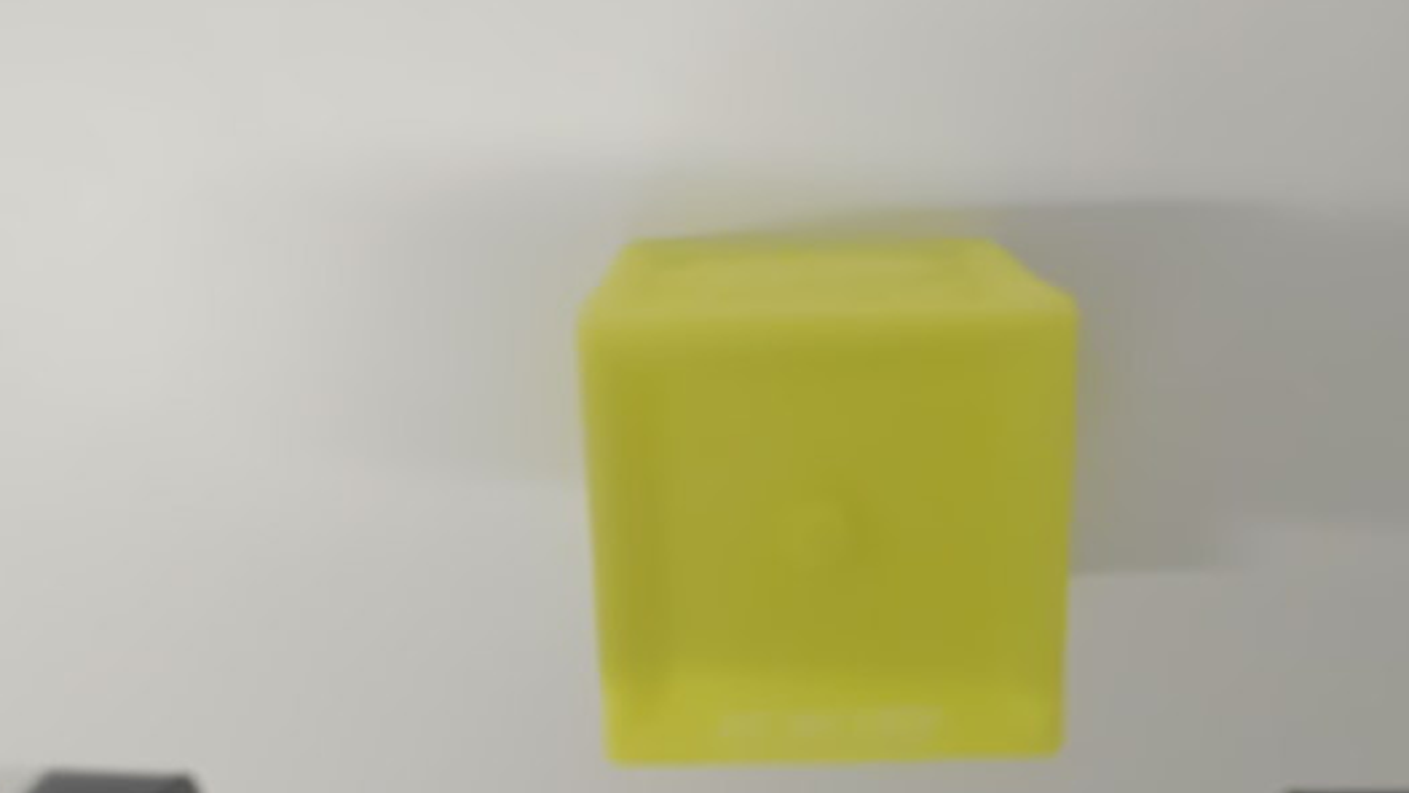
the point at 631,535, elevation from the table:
0.054 m
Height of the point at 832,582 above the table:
0.052 m
